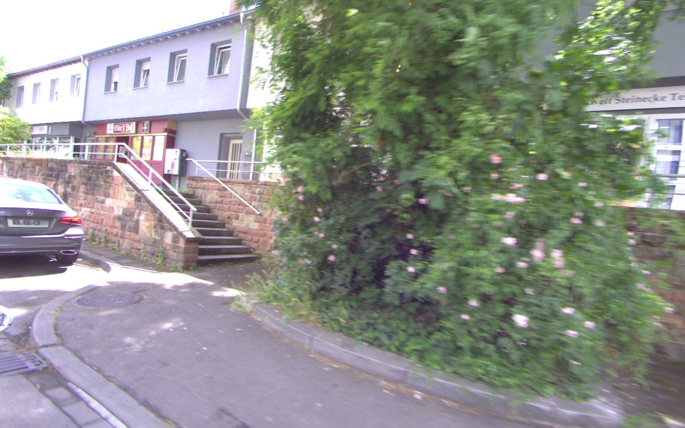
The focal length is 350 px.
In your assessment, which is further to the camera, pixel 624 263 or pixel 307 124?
pixel 307 124

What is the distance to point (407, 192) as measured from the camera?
10.1ft

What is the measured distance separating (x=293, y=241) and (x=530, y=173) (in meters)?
2.26

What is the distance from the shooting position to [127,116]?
1576 centimetres

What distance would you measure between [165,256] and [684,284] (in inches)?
316

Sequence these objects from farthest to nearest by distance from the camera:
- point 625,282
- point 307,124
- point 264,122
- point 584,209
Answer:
1. point 264,122
2. point 307,124
3. point 625,282
4. point 584,209

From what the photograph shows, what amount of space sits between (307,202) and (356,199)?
2.09ft

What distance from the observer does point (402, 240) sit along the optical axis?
3715 mm

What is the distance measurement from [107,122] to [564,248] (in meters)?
20.1

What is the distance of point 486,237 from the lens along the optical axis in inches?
106

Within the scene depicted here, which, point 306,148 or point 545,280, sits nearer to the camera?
point 545,280

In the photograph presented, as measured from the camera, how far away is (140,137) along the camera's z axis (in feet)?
53.3

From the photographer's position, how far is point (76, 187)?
29.2 ft

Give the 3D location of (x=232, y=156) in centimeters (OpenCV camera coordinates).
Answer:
(-459, -267, 1451)

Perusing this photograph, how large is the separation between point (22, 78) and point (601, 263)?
30.8m

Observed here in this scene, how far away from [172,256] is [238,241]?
201 centimetres

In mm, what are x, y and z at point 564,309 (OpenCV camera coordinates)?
(1706, 641, 2719)

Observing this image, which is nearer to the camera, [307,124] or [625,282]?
[625,282]

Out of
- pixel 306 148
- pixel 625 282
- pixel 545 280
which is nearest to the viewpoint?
pixel 545 280

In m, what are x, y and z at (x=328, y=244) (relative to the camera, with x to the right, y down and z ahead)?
(-0.16, 0.21, 3.68)

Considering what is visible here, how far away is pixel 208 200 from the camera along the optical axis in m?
9.34

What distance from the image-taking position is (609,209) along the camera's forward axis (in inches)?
117

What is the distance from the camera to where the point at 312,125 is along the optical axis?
13.7 ft
